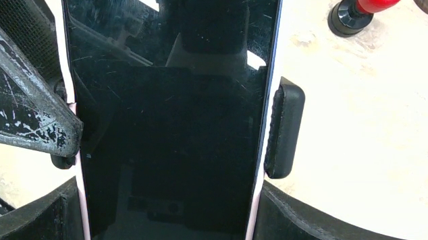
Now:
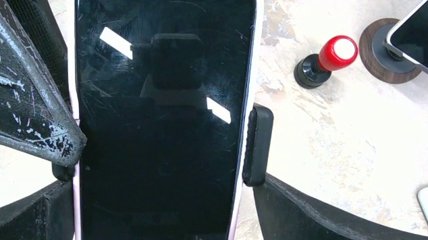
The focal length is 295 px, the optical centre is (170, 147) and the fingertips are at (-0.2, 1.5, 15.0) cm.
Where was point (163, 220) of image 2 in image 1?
[179, 211]
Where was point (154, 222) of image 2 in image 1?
[170, 212]
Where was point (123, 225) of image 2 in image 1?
[138, 209]
